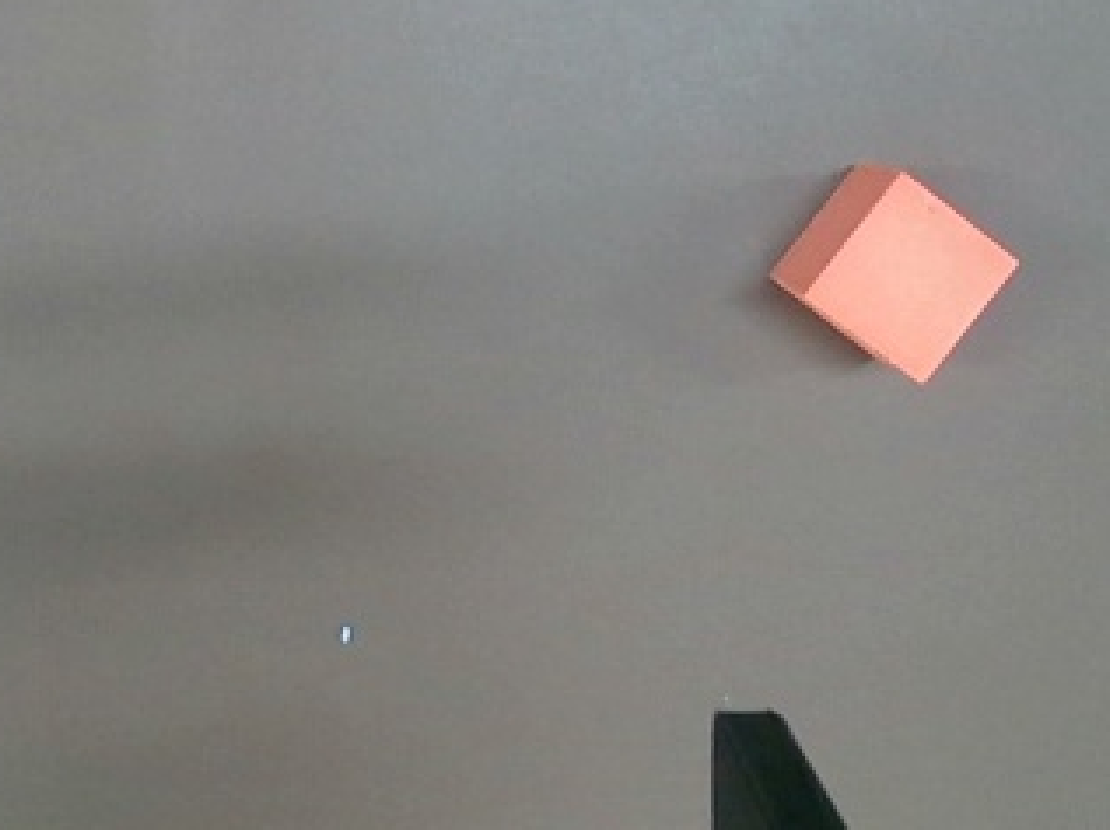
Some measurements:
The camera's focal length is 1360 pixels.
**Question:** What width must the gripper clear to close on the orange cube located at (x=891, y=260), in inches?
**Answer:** I'd put it at 2.9 in.

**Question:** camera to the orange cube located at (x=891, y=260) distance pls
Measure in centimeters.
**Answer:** Approximately 52.8 cm.

